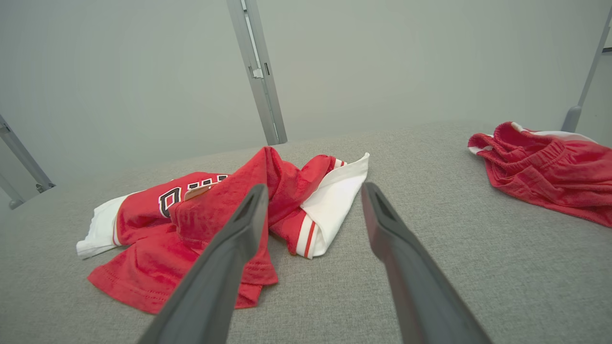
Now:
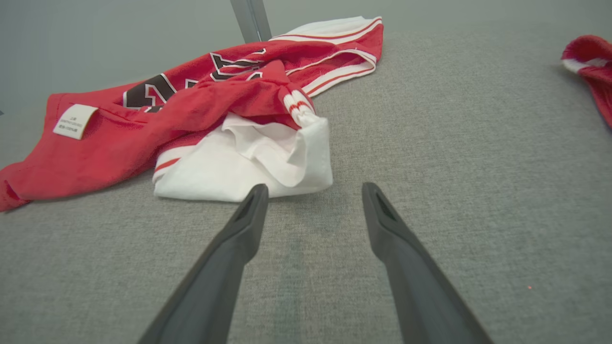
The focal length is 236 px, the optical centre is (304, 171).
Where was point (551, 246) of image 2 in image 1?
[447, 243]
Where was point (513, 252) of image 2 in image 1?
[425, 247]
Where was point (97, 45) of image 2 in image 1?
[149, 133]
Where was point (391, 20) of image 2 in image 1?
[374, 118]
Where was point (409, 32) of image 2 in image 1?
[379, 131]
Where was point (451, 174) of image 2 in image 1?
[395, 211]
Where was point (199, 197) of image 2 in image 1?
hidden
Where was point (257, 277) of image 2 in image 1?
[289, 264]
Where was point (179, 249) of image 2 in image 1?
hidden
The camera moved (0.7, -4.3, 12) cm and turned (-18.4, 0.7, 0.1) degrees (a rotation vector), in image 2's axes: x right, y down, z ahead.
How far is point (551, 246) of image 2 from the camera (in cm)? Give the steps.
Match in image 1: (447, 243)
Lens distortion: too large to triangulate
Estimated depth ≈ 11.2 cm
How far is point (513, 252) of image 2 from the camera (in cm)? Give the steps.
Match in image 1: (425, 247)
Lens distortion: too large to triangulate
Estimated depth ≈ 11.4 cm
